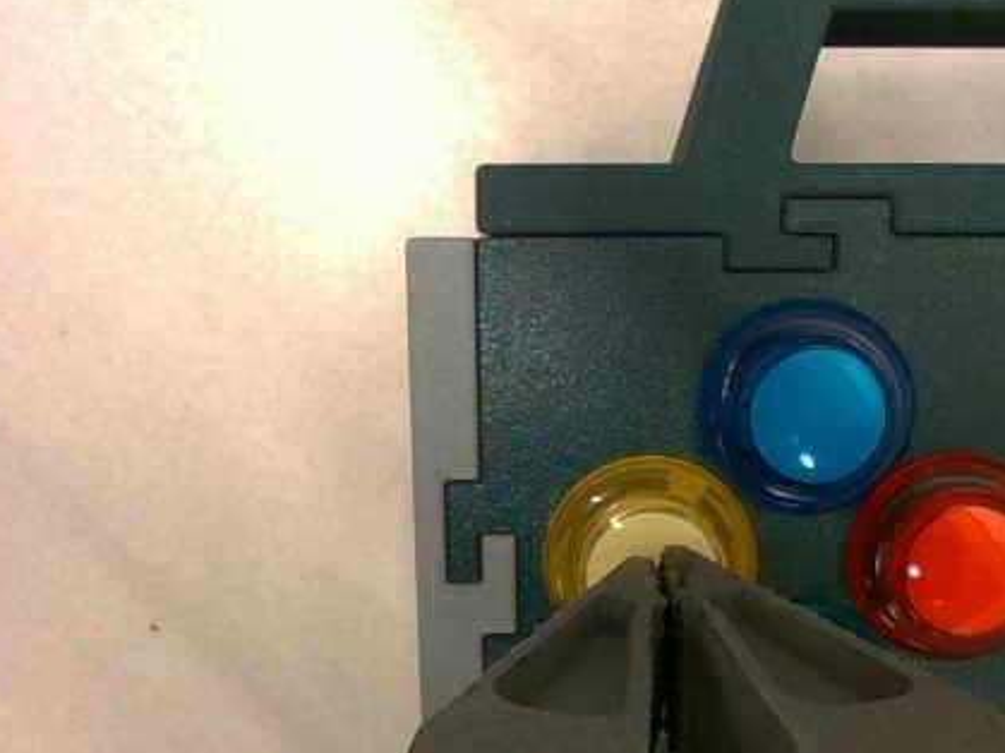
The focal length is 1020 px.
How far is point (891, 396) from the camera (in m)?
0.153
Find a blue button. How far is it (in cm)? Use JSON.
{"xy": [814, 401], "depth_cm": 15.0}
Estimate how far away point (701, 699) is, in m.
0.114
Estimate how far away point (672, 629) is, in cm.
12.3
